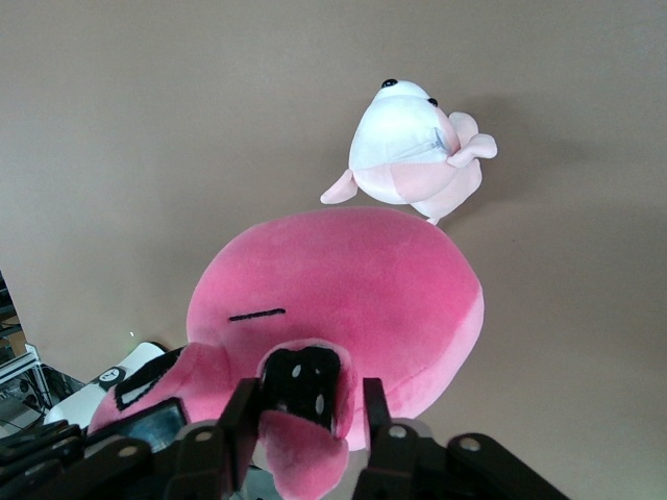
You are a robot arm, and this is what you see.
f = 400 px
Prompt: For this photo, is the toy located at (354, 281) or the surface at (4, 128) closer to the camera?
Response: The toy located at (354, 281)

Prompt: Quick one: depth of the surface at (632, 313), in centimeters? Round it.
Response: Approx. 46cm

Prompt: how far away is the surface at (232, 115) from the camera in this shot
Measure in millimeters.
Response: Approx. 619mm

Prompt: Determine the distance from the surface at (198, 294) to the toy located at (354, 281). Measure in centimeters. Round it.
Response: Approx. 9cm

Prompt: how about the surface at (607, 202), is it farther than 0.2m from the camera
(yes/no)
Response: Yes

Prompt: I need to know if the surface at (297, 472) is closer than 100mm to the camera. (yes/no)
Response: No

